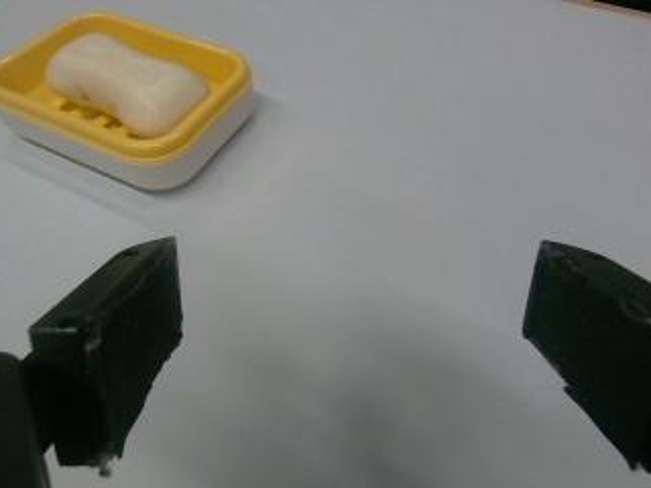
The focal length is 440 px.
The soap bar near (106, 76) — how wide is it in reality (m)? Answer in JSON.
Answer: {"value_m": 0.037}
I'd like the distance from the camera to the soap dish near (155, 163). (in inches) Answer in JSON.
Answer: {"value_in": 8.3}
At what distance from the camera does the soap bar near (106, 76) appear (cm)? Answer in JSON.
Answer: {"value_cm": 22.9}
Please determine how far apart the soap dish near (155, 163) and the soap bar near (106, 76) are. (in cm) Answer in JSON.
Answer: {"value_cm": 6.2}
